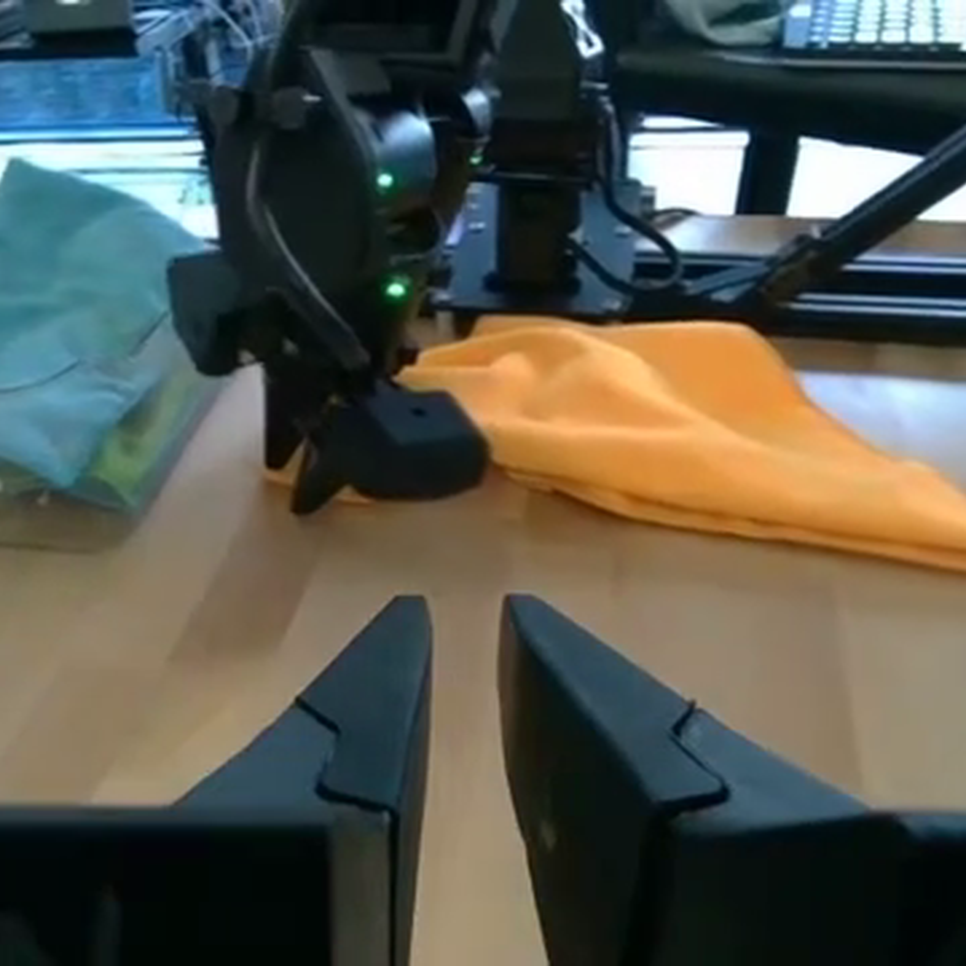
From the hand's current position, the orange towel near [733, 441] is to the right.
The gripper's remaining advance to be level with the orange towel is 0.317 meters.
